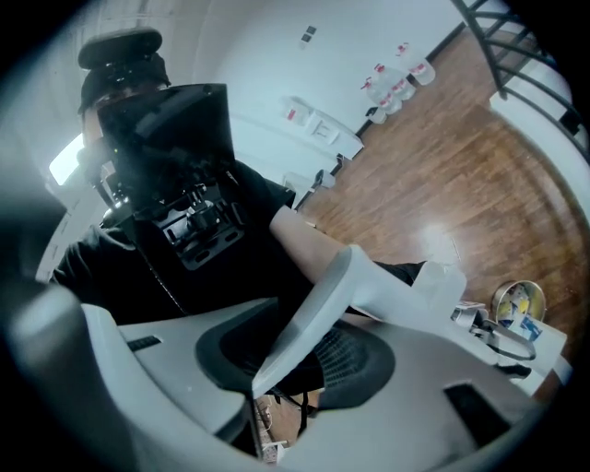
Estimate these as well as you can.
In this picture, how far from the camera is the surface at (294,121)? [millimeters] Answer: 1524 millimeters
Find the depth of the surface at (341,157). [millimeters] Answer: 2037 millimeters
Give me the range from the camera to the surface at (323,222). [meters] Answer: 2.280 meters
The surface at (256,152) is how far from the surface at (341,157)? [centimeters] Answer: 137.7 centimeters
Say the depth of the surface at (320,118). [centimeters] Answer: 143.8 centimeters
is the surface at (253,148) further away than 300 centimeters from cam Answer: nope
